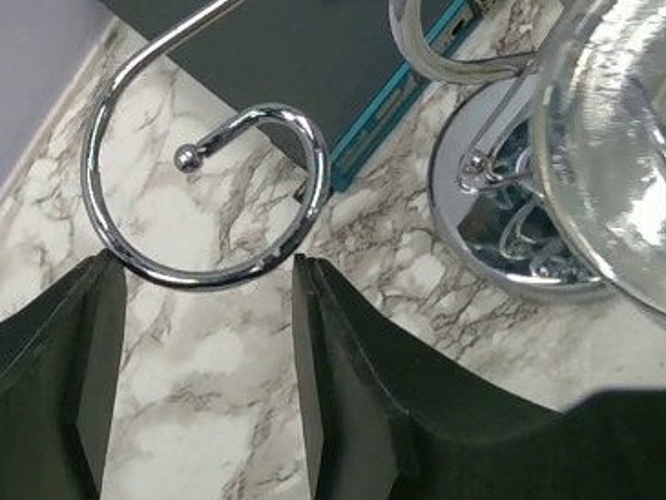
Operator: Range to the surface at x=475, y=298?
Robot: I'd estimate 45.3 cm.
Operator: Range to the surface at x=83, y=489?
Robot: I'd estimate 11.6 cm.
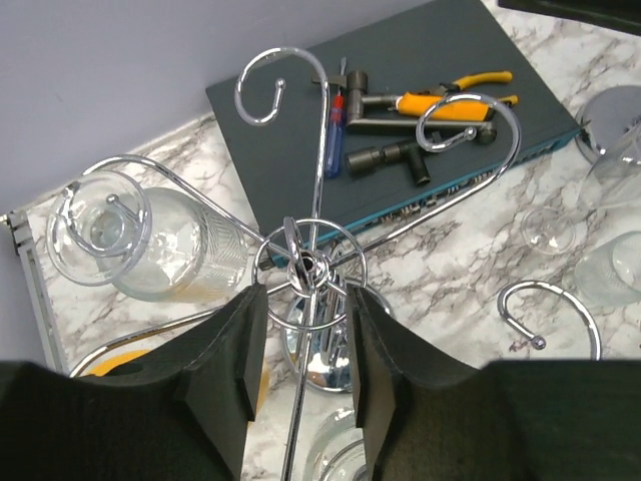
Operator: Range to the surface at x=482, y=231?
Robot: I'd estimate 52.6 cm.
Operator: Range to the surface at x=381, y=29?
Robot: I'd estimate 59.0 cm.
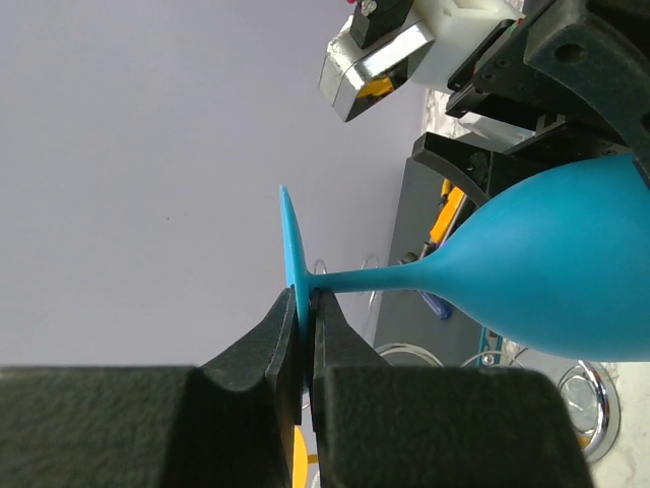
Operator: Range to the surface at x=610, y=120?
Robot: I'd estimate 12.1 cm.
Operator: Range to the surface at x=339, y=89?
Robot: I'd estimate 17.3 cm.
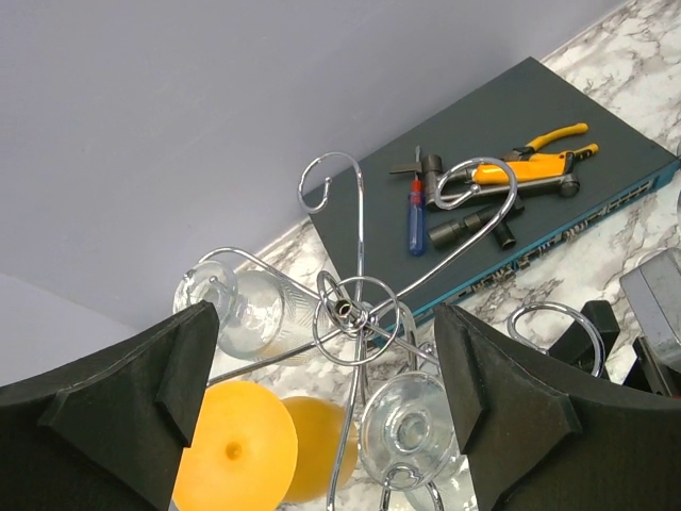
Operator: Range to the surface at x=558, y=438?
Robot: I'd estimate 6.7 cm.
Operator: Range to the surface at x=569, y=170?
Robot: I'd estimate 53.4 cm.
